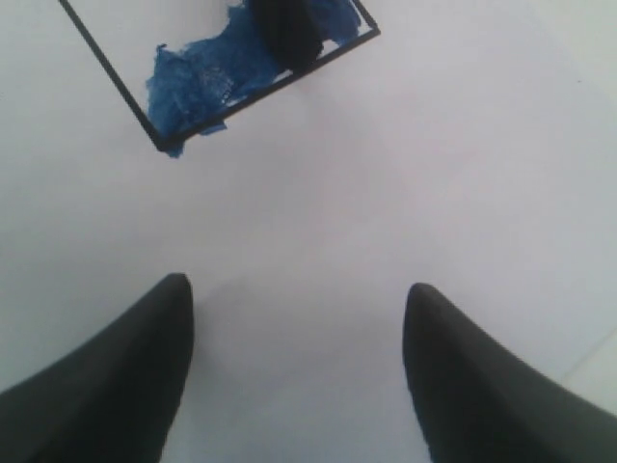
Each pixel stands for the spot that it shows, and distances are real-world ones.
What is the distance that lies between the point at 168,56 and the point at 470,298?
0.126 metres

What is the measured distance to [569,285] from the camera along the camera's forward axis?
0.155 meters

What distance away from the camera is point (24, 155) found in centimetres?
14.5

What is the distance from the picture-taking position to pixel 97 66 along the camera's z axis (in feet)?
0.513

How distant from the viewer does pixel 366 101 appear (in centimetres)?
16.5

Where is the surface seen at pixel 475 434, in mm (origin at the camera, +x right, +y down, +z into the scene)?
(28, 37, 81)

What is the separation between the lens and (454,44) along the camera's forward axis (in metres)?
0.176

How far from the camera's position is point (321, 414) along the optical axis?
0.443 feet

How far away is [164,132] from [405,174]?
0.080 metres

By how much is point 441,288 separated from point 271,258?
0.054 metres

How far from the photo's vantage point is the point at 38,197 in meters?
0.142

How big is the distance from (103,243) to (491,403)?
11.2 centimetres

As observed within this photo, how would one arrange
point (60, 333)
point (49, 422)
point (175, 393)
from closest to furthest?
point (49, 422) → point (175, 393) → point (60, 333)

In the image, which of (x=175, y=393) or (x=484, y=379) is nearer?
(x=484, y=379)

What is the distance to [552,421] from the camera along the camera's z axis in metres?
0.068

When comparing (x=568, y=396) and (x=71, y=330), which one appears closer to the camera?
(x=568, y=396)

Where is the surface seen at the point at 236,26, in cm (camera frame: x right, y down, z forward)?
(-2.5, -6.4, 16.6)

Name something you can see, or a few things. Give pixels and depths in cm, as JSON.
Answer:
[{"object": "drawn square", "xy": [207, 81], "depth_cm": 15.9}]
